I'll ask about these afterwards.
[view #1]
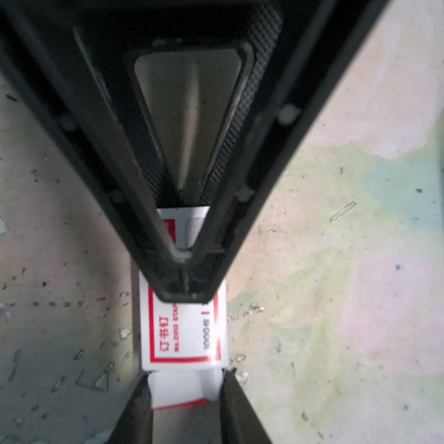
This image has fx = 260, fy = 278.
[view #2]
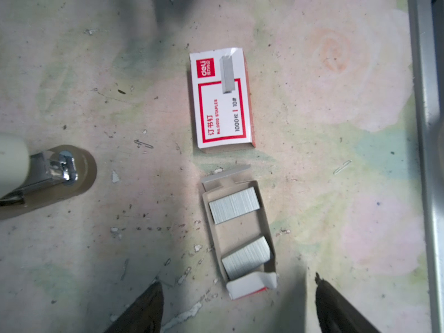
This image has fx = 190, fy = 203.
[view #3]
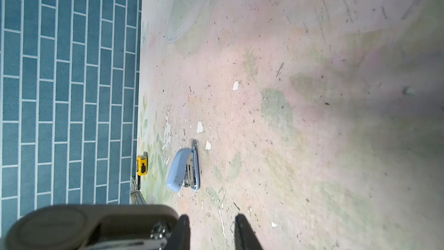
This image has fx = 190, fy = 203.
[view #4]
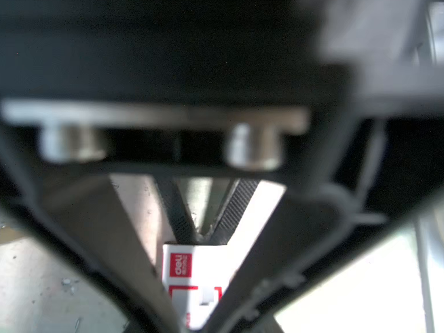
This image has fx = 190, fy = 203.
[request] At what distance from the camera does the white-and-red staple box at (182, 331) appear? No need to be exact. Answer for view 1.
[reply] 0.09 metres
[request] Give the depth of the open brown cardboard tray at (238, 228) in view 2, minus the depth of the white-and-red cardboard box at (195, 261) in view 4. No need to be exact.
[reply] 0.02 metres
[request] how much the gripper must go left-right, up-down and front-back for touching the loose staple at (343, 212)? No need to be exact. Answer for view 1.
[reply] 0.06 metres right, 0.05 metres up and 0.03 metres forward
